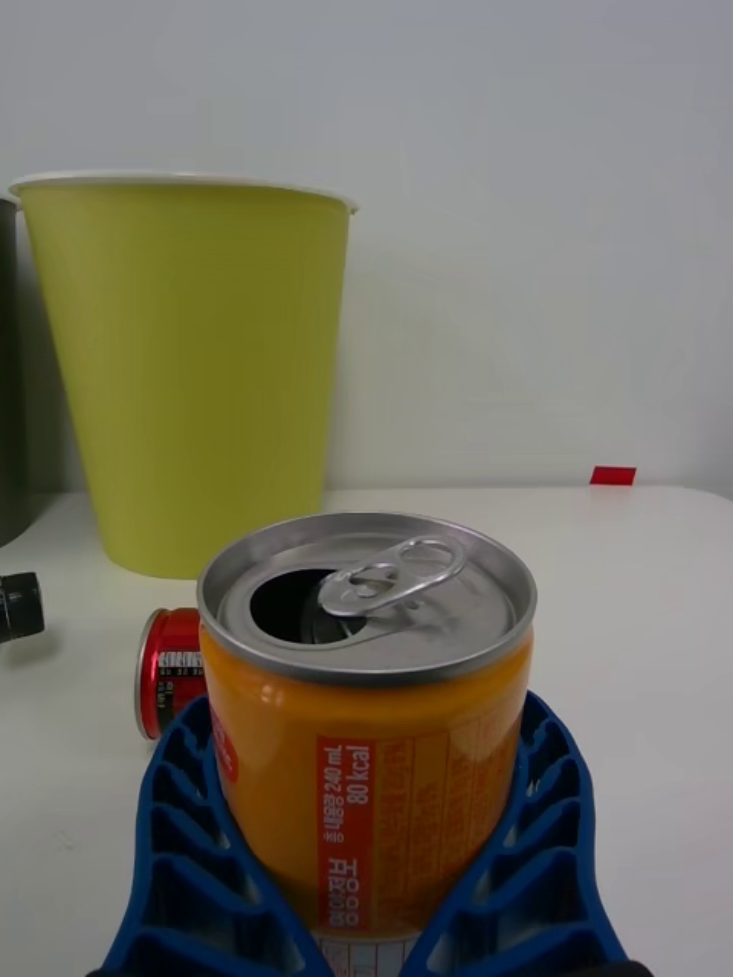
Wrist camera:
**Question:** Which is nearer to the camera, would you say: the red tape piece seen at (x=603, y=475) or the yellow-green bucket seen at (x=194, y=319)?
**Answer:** the yellow-green bucket

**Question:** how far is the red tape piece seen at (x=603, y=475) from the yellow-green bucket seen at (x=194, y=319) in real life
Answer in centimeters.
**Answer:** approx. 43.2 cm

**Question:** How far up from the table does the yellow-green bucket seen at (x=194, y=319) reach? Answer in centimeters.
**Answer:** approx. 22.4 cm

